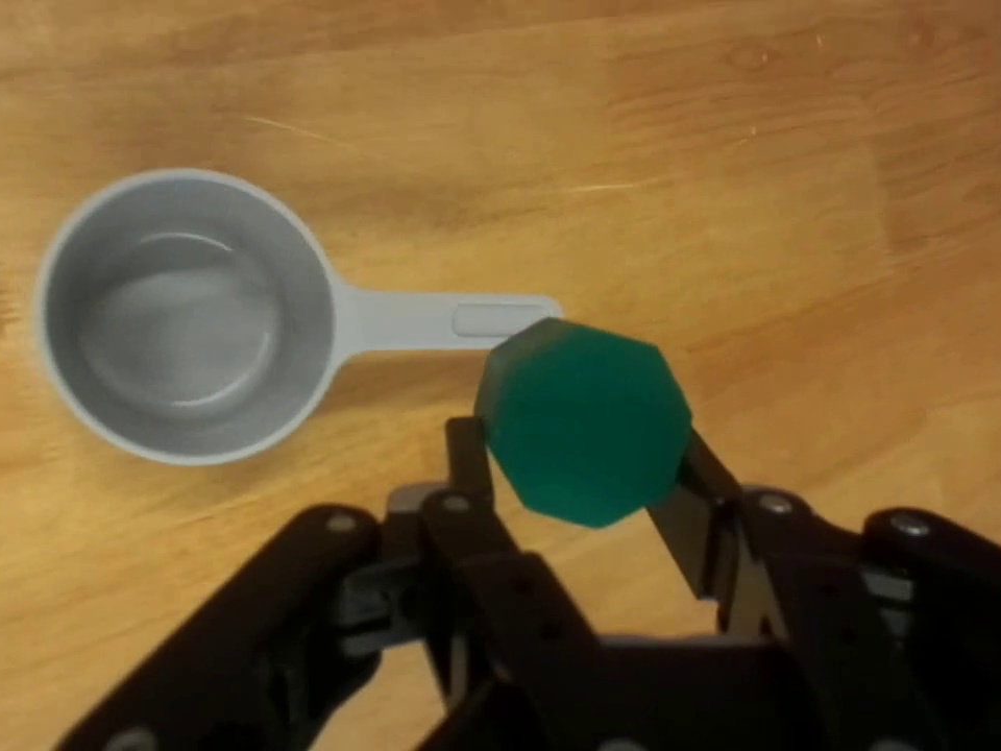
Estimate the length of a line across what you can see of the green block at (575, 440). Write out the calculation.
Real size ≈ 3.8 cm
Edges: (554, 516), (607, 331)
Apparent size = √((607 − 554)² + (516 − 331)²) = 192 px
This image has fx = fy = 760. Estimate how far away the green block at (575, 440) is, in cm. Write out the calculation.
Depth = focal length × real size ÷ apparent size = 760 × 3.8 ÷ 192 = 15.0 cm
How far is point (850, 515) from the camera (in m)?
0.417
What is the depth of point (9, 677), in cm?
26.1
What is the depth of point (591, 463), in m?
0.148
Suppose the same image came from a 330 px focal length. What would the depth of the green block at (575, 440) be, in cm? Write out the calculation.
Depth = focal length × real size ÷ apparent size = 330 × 3.8 ÷ 192 = 6.5 cm
